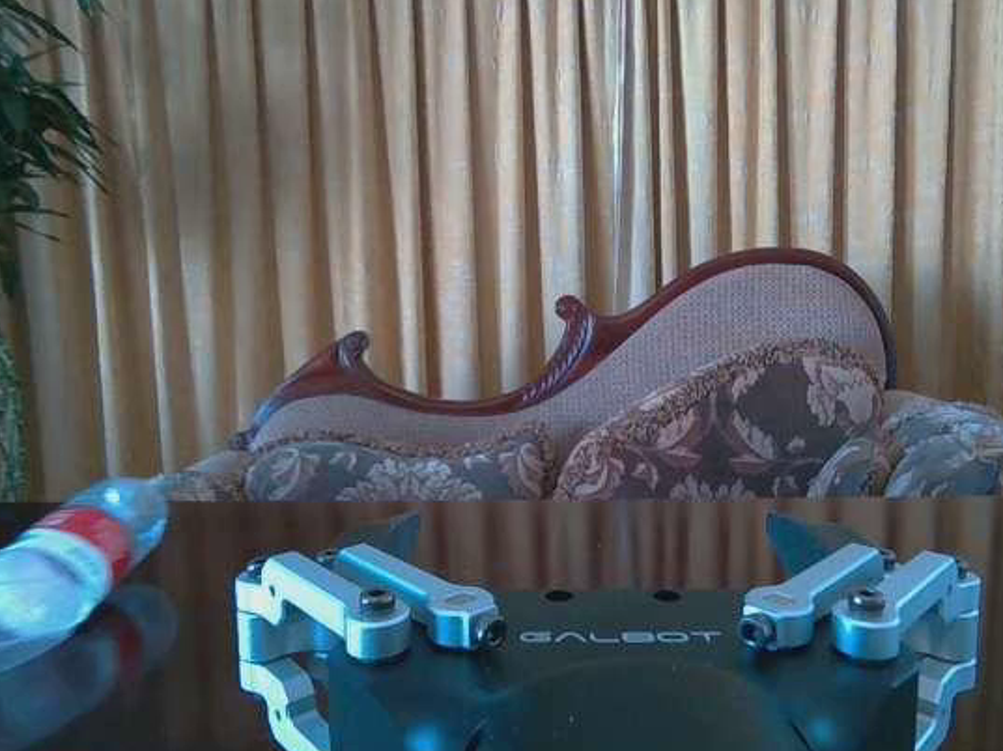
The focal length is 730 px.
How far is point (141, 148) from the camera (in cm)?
241.2
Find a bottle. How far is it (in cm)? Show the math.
Pixel: (55, 561)
Edges: (28, 528), (89, 615)
Size in the image = √((89 − 28)² + (615 − 528)²) = 106 px
Physical size ≈ 6.7 cm
Distance = focal length × physical size ÷ size in the image = 730 × 6.7 ÷ 106 = 46.1 cm
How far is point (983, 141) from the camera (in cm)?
231.1
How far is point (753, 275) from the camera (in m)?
1.817
